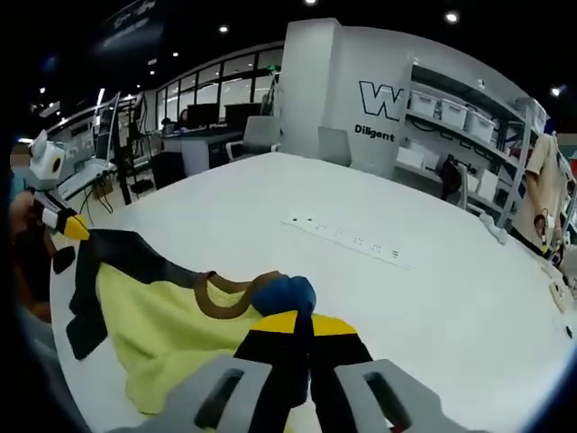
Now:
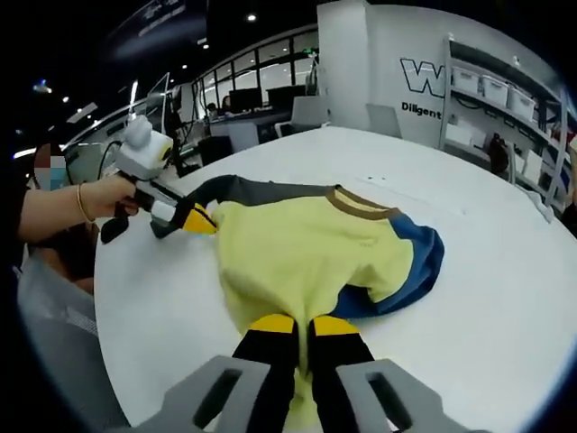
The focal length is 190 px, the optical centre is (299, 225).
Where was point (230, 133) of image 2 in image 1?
[182, 150]
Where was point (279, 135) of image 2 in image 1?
[230, 156]
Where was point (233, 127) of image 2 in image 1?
[185, 144]
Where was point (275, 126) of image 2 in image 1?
[226, 146]
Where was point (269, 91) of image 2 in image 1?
[227, 107]
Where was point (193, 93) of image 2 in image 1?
[156, 101]
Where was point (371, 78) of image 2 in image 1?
[328, 100]
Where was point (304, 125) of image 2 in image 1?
[256, 145]
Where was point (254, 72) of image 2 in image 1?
[217, 85]
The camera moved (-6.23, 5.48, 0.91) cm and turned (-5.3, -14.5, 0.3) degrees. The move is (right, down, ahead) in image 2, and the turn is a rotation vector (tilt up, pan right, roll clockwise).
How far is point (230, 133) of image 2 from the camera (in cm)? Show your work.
In image 1: (182, 150)
Lens distortion: too large to triangulate
Depth by eye ≈ 210.2 cm
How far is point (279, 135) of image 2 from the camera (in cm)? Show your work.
In image 1: (230, 156)
Lens distortion: too large to triangulate
Depth by eye ≈ 199.2 cm
